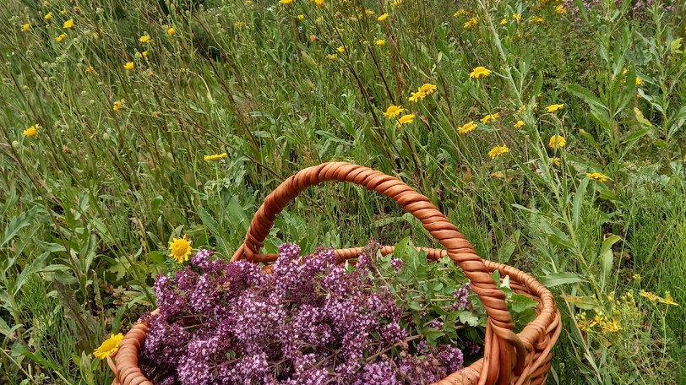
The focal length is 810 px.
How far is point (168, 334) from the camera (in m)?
0.840
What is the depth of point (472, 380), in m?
0.722
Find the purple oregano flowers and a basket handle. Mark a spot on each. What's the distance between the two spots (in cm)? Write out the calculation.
Purple oregano flowers: at (295, 334), depth ~ 78.9 cm
Basket handle: at (414, 208), depth ~ 77.9 cm
Difference across the image ~ 16.8 cm
Depth difference = 78.9 - 77.9 = 1.0 cm
Distance = sqrt(difference across the image**2 + depth difference**2) = sqrt(16.8**2 + 1.0**2) = 16.8 cm
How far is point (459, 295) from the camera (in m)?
0.853
